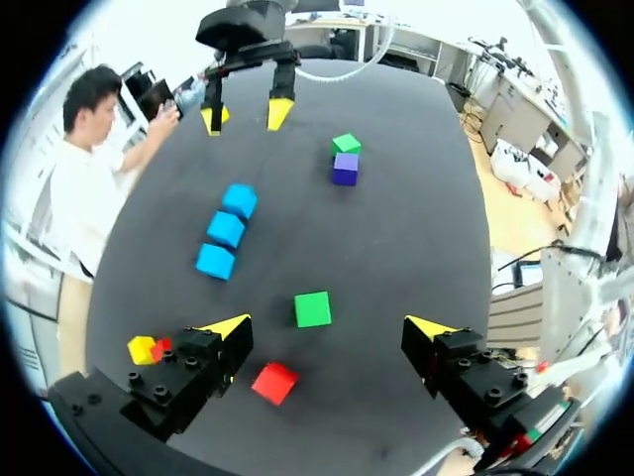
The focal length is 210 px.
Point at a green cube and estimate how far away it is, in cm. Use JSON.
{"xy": [311, 306], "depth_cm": 18.5}
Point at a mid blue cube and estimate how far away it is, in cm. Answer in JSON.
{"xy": [225, 228], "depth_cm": 21.8}
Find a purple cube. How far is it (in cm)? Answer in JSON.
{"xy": [347, 163], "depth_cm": 24.7}
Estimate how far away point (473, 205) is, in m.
0.257
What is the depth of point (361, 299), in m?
0.215
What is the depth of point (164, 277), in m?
0.225
